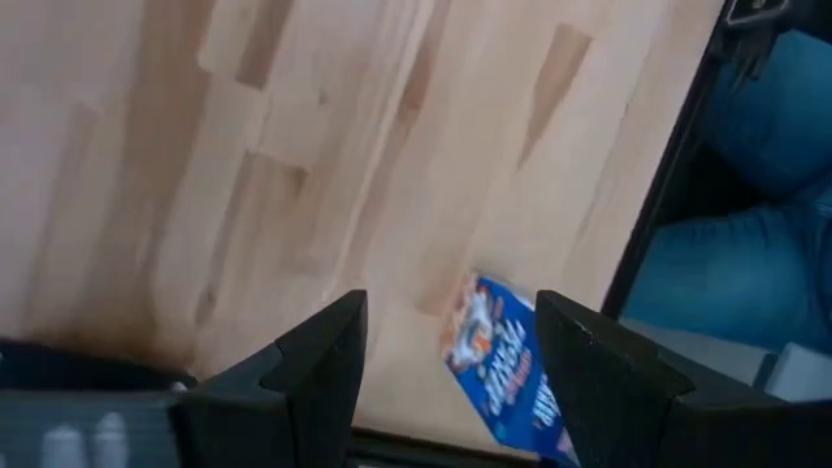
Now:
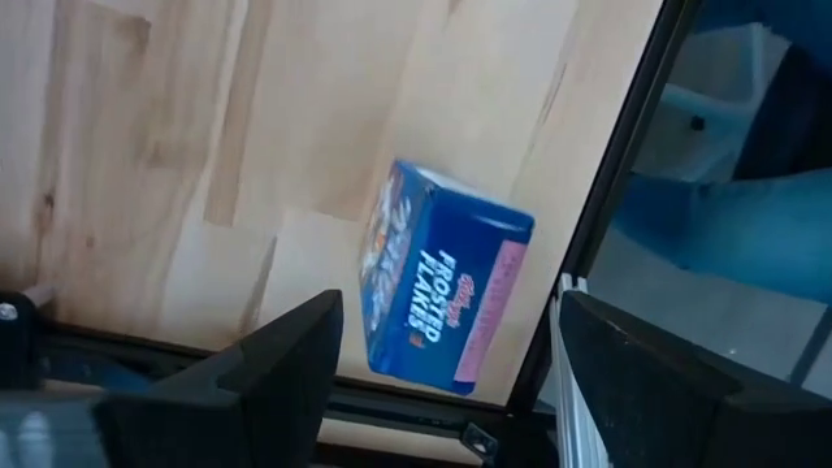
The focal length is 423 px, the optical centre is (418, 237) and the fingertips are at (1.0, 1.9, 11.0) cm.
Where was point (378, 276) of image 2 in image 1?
[489, 372]
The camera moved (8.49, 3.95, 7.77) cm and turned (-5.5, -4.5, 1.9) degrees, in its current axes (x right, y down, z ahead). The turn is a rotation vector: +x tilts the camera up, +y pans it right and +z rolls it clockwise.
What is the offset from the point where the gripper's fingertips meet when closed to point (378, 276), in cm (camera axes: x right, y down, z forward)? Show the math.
Same point in image 1: (489, 372)
Lens distortion: small
Without the rotation = (489, 372) rotated by (5.5, 4.5, -1.9) degrees = (525, 327)
Disparity in x = 525 - 378 = 147 px
Pixels from centre = 525 - 418 = 107 px
Depth = (focal length * move right - pixels from centre * move ahead) / disparity = (423 * 8.49 - 107 * 7.77) / 147 = (3591.27 - 831.39) / 147 = 2759.88 / 147 = 18.8 cm
Right of the camera = (x - centre x) * depth / focal length = (378 - 418) * 18.8 / 423 = -1.8 cm
Down from the camera = (y - centre y) * depth / focal length = (276 - 237) * 18.8 / 423 = 1.7 cm
From the fingertips = (right, down, depth) - fingertips = (-1.8, 1.7, 18.8) - (1.0, 1.9, 11.0) = (-2.8, -0.2, 7.8) cm
Between the fingers? no
